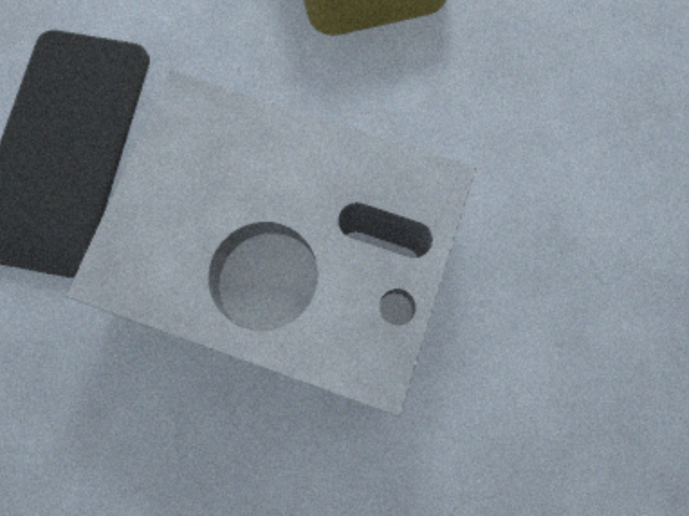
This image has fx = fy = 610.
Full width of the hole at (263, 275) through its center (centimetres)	5
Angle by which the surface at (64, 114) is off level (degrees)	0
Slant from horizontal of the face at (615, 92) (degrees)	0
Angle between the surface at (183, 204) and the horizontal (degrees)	0
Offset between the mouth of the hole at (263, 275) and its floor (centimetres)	2
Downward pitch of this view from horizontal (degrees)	79
